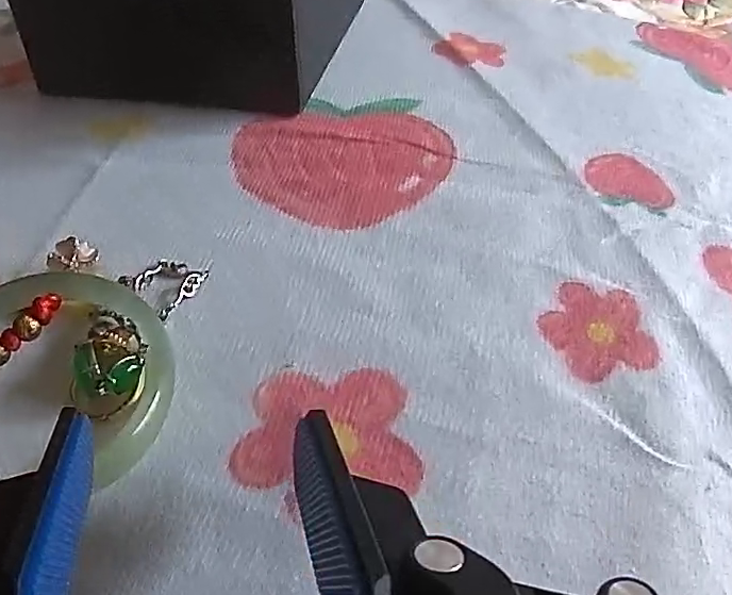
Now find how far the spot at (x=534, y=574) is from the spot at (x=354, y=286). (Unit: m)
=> approx 0.092 meters
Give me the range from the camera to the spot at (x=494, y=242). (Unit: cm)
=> About 19.9 centimeters from the camera.
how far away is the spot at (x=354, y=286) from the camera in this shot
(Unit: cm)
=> Somewhere near 18.4 centimeters.
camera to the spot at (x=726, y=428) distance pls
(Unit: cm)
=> 15.5 centimeters or so.
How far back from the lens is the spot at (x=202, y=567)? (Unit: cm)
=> Close to 12.7 centimeters.
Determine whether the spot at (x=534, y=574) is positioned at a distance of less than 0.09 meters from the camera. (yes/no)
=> No.
